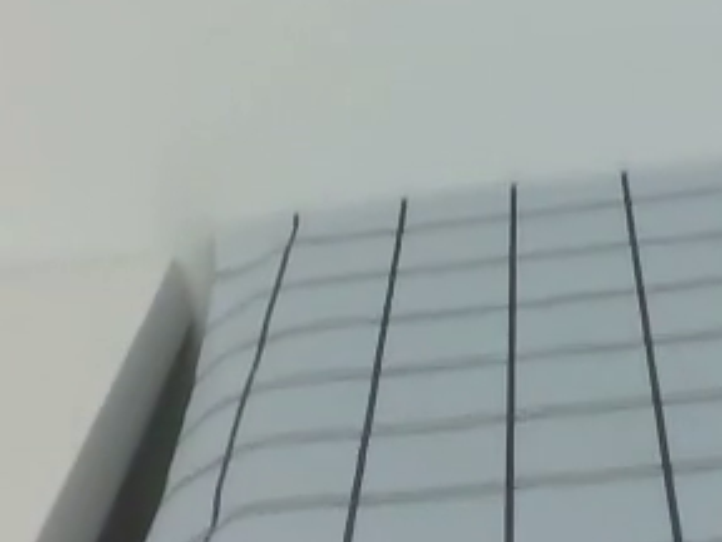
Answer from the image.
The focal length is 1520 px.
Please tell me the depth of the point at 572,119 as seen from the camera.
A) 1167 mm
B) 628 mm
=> B
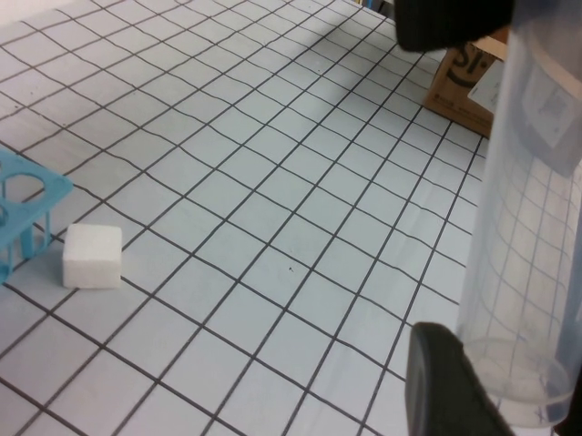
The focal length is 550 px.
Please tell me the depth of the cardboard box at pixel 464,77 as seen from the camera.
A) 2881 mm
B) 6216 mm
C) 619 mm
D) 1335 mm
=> C
